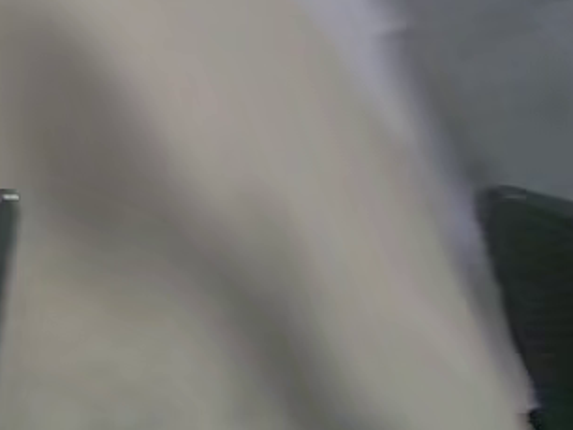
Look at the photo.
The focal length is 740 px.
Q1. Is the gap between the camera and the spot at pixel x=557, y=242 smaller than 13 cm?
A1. Yes

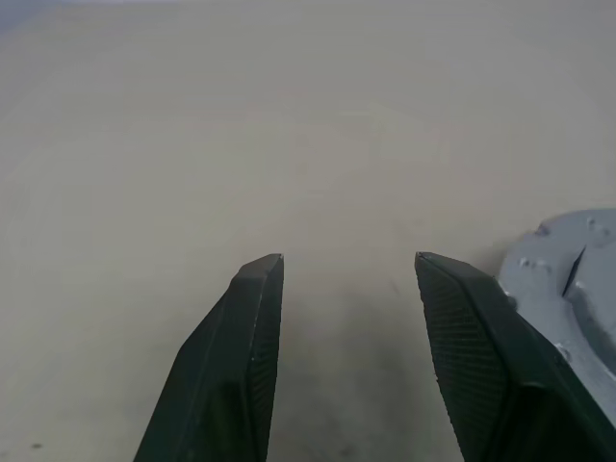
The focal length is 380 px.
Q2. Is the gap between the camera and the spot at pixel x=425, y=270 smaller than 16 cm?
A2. Yes

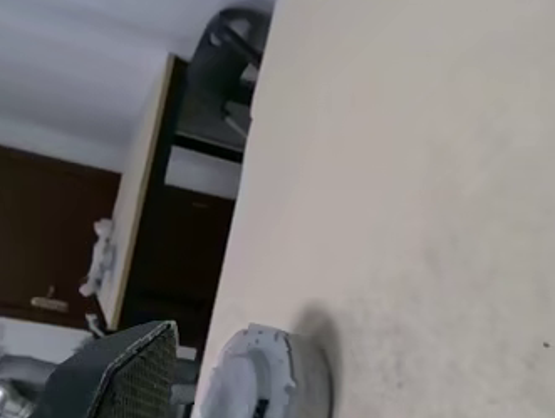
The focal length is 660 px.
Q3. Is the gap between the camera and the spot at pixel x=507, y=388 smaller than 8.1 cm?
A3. No

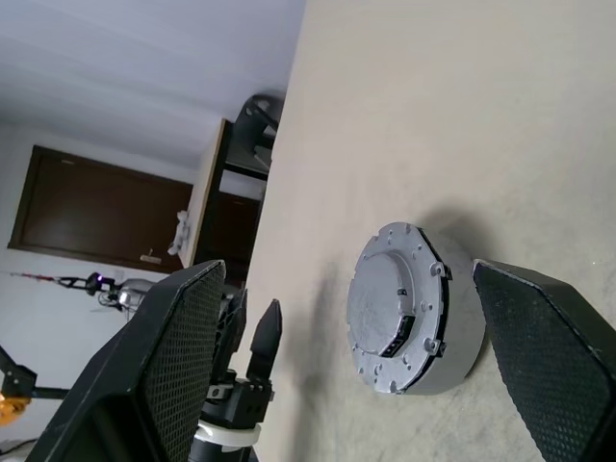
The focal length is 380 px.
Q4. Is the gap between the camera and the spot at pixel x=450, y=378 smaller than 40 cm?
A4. Yes

